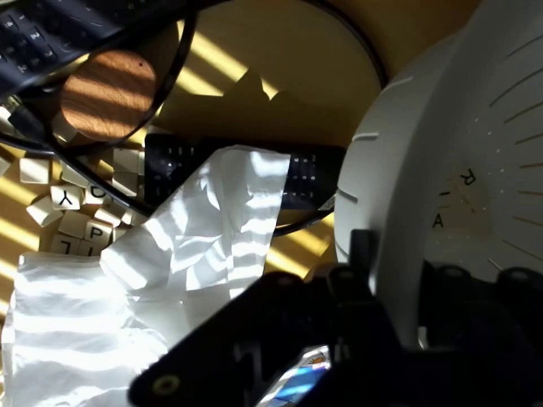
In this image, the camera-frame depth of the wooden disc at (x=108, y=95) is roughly 30.3 cm.
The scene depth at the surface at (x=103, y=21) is 30.1 cm.
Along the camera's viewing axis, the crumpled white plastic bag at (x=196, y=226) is 28.8 cm out.
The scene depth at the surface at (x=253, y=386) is 10.7 cm.
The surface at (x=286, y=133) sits 35.7 cm from the camera.
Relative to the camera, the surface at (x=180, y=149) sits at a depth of 31.9 cm.
